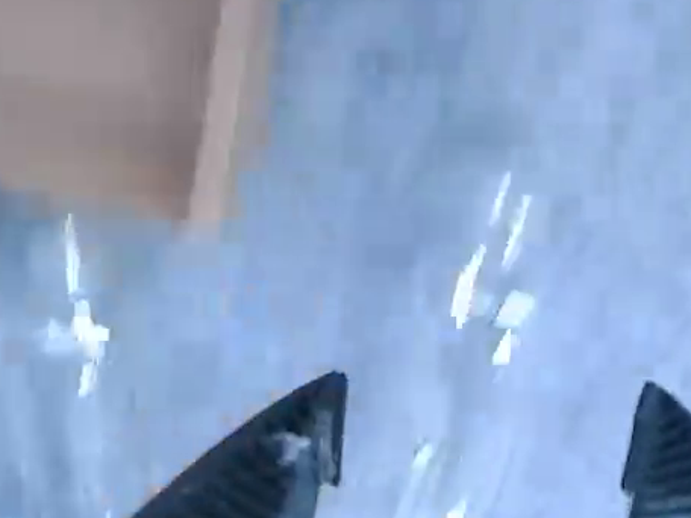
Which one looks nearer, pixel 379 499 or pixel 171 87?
pixel 171 87

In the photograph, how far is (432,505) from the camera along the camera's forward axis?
0.229 m

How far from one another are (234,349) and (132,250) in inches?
1.60

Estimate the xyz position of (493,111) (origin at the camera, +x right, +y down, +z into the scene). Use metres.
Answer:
(0.036, -0.036, 0.166)

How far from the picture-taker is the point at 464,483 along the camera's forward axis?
22.3cm

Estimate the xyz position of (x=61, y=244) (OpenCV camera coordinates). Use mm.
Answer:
(-79, -4, 200)

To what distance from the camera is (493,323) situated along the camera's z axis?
19.3 cm

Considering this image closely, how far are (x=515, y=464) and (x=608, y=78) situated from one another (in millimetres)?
124

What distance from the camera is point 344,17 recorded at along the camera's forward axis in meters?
0.162

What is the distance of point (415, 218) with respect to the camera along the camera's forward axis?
18.1 cm

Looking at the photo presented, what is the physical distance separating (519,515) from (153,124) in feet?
0.551

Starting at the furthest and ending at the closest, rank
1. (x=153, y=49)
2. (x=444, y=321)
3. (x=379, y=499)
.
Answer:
(x=379, y=499)
(x=444, y=321)
(x=153, y=49)

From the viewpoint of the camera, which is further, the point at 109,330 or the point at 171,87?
the point at 109,330

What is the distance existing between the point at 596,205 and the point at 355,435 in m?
0.105

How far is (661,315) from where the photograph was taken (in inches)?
7.25

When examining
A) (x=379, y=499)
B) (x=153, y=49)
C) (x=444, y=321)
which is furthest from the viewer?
(x=379, y=499)

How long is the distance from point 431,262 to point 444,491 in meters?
0.086

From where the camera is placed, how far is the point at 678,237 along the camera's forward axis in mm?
173

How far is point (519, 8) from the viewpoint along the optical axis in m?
0.155

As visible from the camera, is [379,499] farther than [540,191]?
Yes

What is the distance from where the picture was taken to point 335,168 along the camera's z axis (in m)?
0.178

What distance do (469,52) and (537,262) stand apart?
0.059 meters

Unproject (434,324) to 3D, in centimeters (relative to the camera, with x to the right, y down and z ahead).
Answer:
(2.6, 1.9, 19.6)
